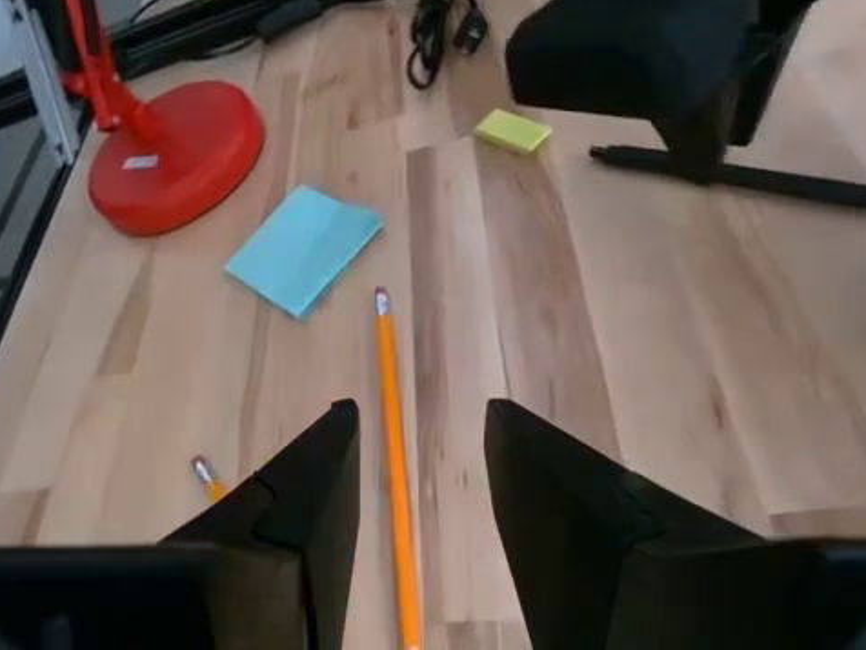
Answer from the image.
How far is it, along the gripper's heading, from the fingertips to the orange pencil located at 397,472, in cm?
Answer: 13.1
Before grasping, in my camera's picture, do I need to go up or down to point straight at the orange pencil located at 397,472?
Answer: down
